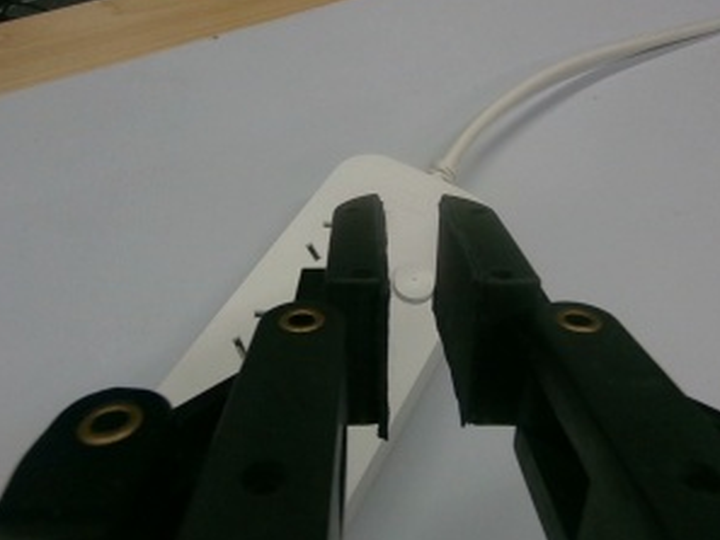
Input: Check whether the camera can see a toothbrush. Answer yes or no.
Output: no
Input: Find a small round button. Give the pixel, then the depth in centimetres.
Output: (413,284), 17.7 cm
